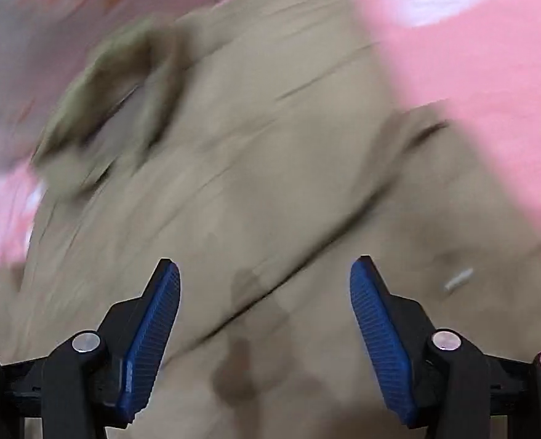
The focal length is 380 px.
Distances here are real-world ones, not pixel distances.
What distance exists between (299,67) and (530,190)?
0.13 metres

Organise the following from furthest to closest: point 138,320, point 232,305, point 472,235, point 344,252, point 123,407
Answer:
1. point 232,305
2. point 344,252
3. point 472,235
4. point 138,320
5. point 123,407

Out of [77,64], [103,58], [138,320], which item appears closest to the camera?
[138,320]

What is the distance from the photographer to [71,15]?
1.166 feet

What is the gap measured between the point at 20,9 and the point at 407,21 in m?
0.41

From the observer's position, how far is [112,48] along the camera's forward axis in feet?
0.91

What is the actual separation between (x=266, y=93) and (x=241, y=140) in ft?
0.09

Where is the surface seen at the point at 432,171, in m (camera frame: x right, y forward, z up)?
(0.064, 0.140, 0.018)

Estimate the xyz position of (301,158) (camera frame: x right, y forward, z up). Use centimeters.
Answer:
(1.5, 18.2, 2.9)

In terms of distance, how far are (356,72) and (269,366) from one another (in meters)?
0.14

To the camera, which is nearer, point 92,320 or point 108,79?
point 92,320

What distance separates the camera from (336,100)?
6.79 inches

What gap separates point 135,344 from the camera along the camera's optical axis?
0.08 metres

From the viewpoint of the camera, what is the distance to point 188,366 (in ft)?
0.57

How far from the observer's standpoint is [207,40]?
0.27m

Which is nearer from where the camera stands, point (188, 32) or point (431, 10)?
point (431, 10)

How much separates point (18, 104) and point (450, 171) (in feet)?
1.91

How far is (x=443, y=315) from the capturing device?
115 mm

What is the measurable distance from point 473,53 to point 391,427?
177 mm

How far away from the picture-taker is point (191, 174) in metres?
0.22

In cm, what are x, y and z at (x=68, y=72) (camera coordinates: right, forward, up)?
(-28.0, 44.3, 19.5)

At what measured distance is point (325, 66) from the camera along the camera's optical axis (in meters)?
0.18
